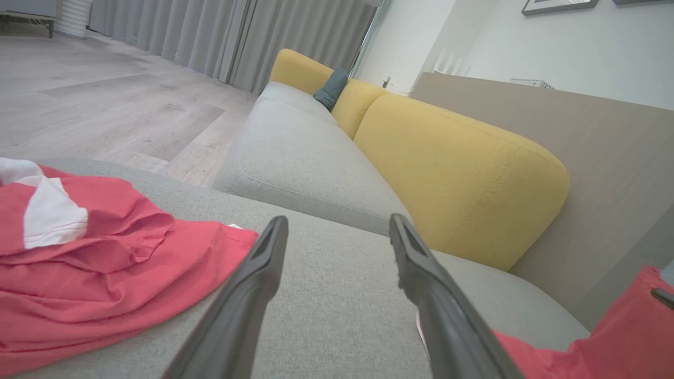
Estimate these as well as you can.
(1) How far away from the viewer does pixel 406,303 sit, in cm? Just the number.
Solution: 33.5
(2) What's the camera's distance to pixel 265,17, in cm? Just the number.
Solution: 304.2
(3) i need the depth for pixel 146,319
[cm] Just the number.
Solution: 18.4
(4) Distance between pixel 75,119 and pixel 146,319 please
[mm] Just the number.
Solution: 1429
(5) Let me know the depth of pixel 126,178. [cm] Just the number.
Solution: 35.4
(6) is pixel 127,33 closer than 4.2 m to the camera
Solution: Yes.
